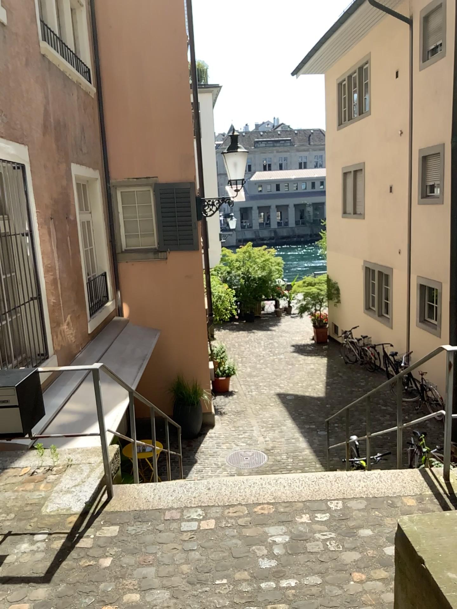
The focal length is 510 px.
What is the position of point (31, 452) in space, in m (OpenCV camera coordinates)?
(-1.55, 1.17, 3.98)

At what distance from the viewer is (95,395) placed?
126 inches

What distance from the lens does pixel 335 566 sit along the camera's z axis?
8.34 ft

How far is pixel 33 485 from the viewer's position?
3469mm

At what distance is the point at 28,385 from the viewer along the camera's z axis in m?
2.96

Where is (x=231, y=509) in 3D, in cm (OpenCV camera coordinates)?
(1, 125, 308)

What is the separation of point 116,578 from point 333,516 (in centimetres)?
125

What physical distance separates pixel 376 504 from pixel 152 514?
4.42 feet

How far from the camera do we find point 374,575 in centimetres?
246

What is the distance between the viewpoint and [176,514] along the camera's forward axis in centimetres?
305

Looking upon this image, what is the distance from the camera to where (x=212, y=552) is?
8.88ft

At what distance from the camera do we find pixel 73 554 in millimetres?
2727

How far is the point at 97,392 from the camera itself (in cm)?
320

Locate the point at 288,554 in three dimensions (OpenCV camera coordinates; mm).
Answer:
(306, 1315, 2658)
